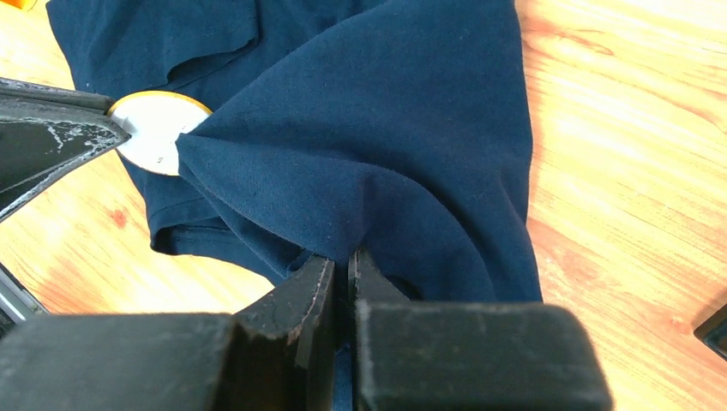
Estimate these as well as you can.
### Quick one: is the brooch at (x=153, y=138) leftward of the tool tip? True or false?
True

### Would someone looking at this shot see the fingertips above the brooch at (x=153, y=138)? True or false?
False

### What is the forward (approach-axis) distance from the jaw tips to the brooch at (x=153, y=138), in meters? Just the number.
0.032

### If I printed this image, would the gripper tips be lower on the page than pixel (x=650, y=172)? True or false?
True

